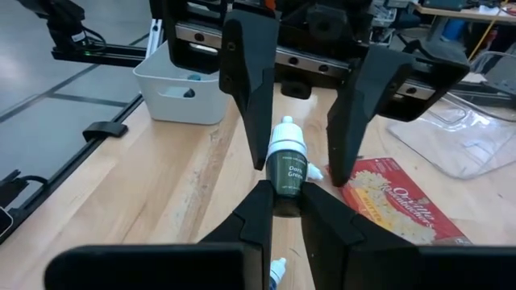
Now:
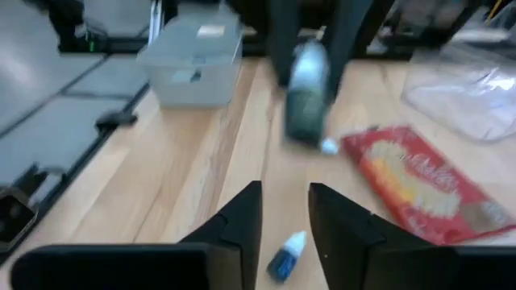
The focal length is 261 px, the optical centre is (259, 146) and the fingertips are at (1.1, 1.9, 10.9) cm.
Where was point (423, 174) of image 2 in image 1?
[402, 207]
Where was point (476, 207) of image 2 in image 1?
[448, 241]
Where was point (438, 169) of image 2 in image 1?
[416, 203]
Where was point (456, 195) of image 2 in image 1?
[431, 230]
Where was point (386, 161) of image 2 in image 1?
[368, 191]
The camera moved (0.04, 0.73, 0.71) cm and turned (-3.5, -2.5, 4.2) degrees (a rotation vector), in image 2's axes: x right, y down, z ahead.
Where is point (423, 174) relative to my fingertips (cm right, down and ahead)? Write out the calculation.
Match in image 1: (402, 207)
Lens distortion: small
Without the rotation = (402, 207) rotated by (3.5, 2.5, -4.2) degrees = (419, 181)
Disparity in y = 181 - 174 = 7 px, too small to triangulate
Estimated depth ≈ 28.4 cm
Right of the camera ≈ 18.1 cm
Down from the camera ≈ 3.0 cm
Offset = (right, down, depth) - fingertips = (18.1, 3.0, 28.4) - (1.1, 1.9, 10.9) = (17.0, 1.1, 17.5) cm
If I closed now, would that point be between the fingertips? no
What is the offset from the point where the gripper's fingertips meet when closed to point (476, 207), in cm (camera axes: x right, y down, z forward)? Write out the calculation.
Match in image 1: (448, 241)
Lens distortion: small
Without the rotation = (448, 241) rotated by (3.5, 2.5, -4.2) degrees = (468, 212)
Disparity in x = 468 - 476 = -8 px, too small to triangulate
Estimated depth ≈ 25.1 cm
Right of the camera ≈ 21.2 cm
Down from the camera ≈ 5.9 cm
Offset = (right, down, depth) - fingertips = (21.2, 5.9, 25.1) - (1.1, 1.9, 10.9) = (20.1, 4.0, 14.2) cm
If I closed now, would that point be between the fingertips? no
